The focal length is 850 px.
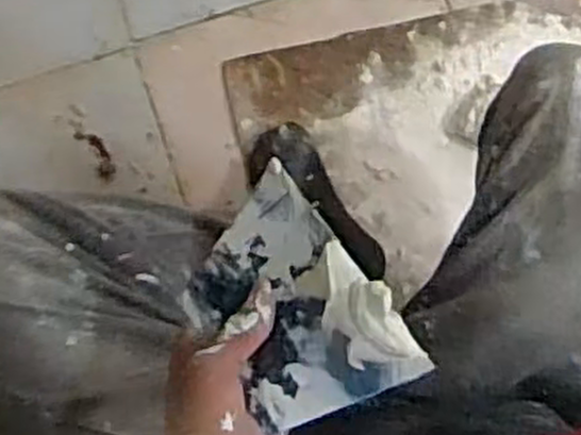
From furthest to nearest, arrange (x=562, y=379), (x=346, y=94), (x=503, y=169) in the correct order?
(x=346, y=94)
(x=503, y=169)
(x=562, y=379)

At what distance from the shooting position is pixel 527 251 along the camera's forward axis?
60.5cm

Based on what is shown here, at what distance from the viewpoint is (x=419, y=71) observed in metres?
1.055

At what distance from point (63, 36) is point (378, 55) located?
0.401 m

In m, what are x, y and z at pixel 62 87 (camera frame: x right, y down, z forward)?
(-0.289, -0.165, 1.077)

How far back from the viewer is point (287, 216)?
0.481 m

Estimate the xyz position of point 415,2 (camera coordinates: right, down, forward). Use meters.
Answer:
(0.163, -0.280, 1.089)

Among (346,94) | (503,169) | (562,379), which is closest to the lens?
(562,379)

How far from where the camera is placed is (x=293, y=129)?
101.7 centimetres

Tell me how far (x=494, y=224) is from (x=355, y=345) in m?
0.216

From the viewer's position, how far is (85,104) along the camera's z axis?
3.510ft

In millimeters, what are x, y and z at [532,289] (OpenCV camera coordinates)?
(170, 50, 595)

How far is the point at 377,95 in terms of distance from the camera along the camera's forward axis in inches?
41.41

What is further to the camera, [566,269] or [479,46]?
[479,46]

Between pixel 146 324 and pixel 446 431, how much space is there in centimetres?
23.8

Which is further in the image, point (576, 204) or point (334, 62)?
point (334, 62)

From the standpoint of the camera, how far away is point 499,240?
616 mm

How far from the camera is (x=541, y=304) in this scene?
1.934ft

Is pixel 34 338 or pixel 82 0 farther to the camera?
pixel 82 0

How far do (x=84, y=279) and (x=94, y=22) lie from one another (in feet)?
1.766

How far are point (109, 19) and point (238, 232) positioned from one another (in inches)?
26.53

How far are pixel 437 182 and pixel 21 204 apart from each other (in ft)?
1.760

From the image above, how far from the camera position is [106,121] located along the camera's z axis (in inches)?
41.81
